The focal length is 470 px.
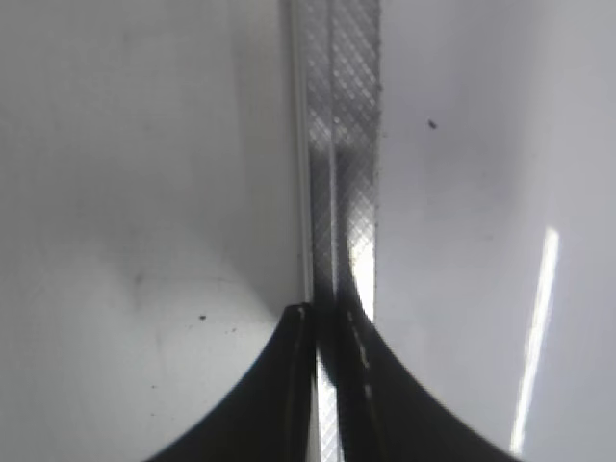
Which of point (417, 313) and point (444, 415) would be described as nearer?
point (444, 415)

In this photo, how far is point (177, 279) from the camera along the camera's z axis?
11.7cm

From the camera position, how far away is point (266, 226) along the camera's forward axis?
0.377ft

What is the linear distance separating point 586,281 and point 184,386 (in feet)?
0.375

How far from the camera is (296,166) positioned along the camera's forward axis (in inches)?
4.33

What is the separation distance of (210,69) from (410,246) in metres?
0.064

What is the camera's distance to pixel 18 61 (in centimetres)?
9.6

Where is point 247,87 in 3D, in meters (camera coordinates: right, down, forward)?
(-0.013, -0.028, 0.103)

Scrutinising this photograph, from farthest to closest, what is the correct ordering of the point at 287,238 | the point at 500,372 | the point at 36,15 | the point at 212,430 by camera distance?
1. the point at 500,372
2. the point at 287,238
3. the point at 36,15
4. the point at 212,430

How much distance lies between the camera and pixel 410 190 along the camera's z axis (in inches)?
4.54

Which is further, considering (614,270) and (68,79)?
(614,270)

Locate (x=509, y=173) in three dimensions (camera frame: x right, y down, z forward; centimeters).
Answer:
(5.0, -1.0, 11.8)

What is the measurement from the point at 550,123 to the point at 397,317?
0.061 meters

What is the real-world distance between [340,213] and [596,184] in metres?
0.068

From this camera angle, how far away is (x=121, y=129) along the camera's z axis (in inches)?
4.08

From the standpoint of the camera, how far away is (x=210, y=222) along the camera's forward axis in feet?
0.369

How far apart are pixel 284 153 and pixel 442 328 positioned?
0.217ft

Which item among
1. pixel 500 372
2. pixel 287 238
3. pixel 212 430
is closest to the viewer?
pixel 212 430

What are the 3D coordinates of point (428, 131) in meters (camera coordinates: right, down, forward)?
(0.028, -0.020, 0.111)

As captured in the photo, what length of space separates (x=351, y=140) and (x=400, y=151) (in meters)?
0.013

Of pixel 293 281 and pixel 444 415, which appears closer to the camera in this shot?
pixel 444 415

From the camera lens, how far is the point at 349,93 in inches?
4.07

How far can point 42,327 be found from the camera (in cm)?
11.7
